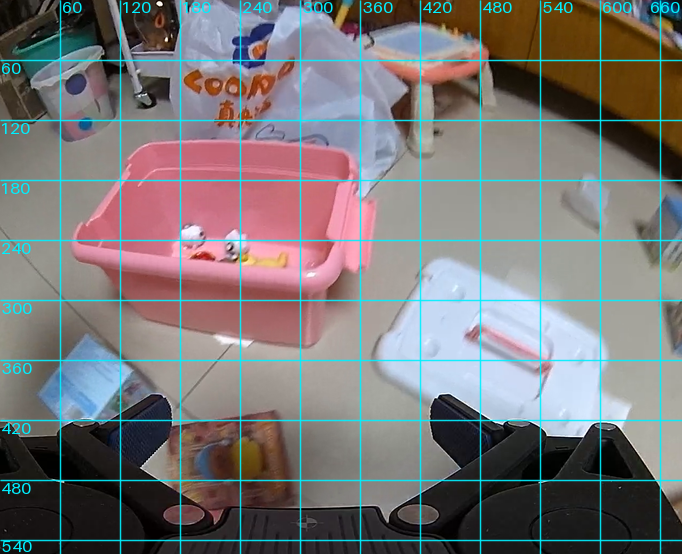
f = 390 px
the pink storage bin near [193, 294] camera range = 39 cm
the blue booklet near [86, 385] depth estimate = 34 cm
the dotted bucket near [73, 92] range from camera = 67 cm
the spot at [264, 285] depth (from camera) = 33 cm
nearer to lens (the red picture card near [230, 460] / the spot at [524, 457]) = The spot at [524, 457]
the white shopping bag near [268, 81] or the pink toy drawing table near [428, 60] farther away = The pink toy drawing table
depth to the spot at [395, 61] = 62 cm
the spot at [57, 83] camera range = 62 cm
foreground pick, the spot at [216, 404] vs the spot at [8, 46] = The spot at [216, 404]
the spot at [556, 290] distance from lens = 53 cm
